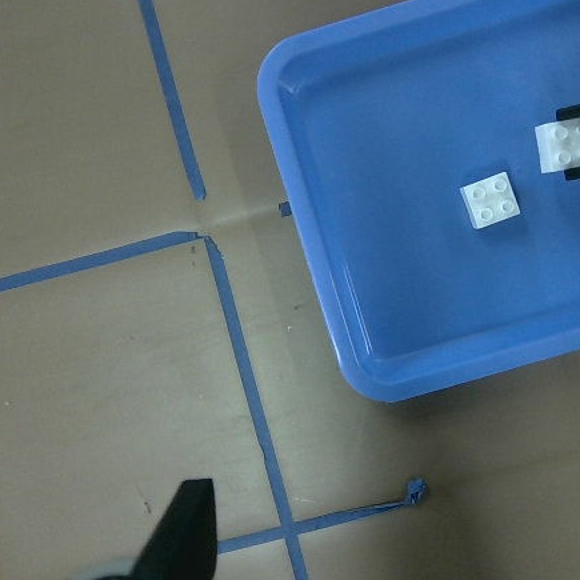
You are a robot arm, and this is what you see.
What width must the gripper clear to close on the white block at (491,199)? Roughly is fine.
3 cm.
